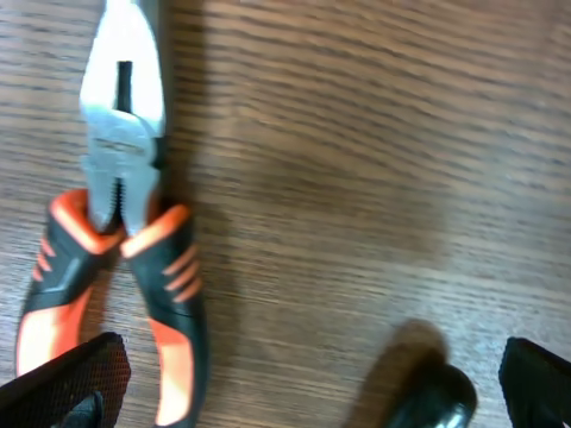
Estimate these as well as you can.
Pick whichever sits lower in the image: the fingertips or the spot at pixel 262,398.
the spot at pixel 262,398
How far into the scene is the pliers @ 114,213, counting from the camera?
about 97 millimetres
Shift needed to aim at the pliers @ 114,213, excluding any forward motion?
left: 50 millimetres, then up: 31 millimetres
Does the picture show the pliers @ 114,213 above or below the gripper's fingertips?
above
